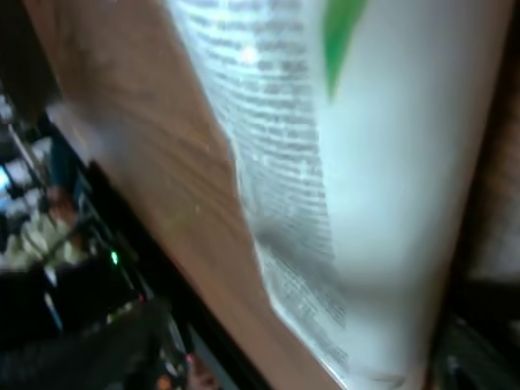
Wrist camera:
Robot: what's my move to the tube located at (394, 149) in my own frame, on all axes? Give it in centimeters. Reply in plain English.
It needs 1.6 cm to the right, 5.1 cm up and 1.6 cm back.
